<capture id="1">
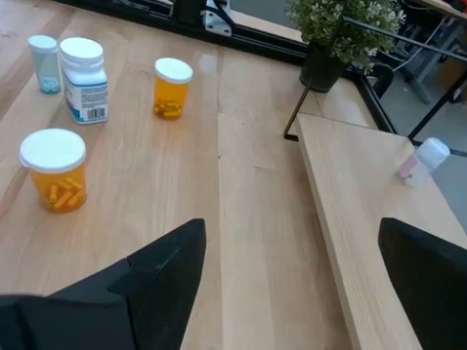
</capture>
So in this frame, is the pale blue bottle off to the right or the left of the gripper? left
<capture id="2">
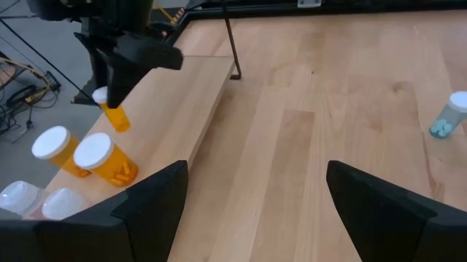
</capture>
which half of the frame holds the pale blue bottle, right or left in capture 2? right
